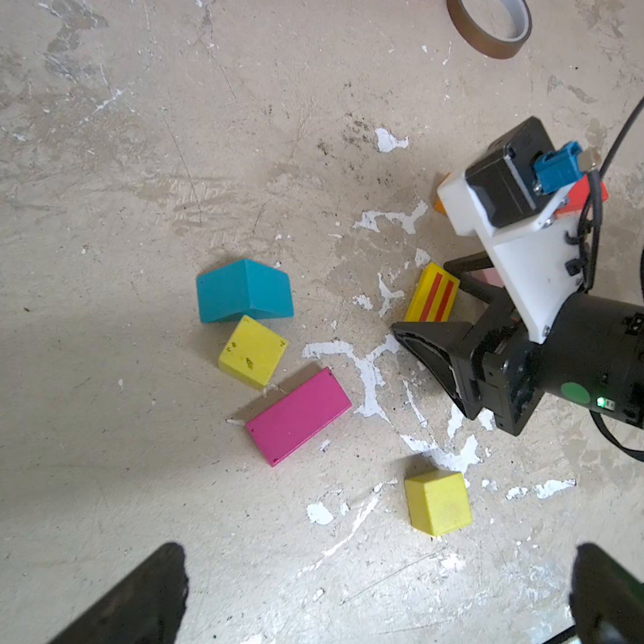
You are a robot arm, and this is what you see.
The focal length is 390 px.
The gap from the gripper tips to the yellow-green cube is around 16 cm.
The approach-axis offset between the TCP and the magenta block at pixel <297, 415> is 14 cm.
Centering the tool tip on the teal roof block at pixel <245, 290> calls for a sideways translation of 8 cm to the left.
The arm's lateral step to align the jaws with the magenta block at pixel <297, 415> is 5 cm to the left.
From the hand camera's perspective, the teal roof block at pixel <245, 290> is offset from the gripper centerline by 1 cm up.
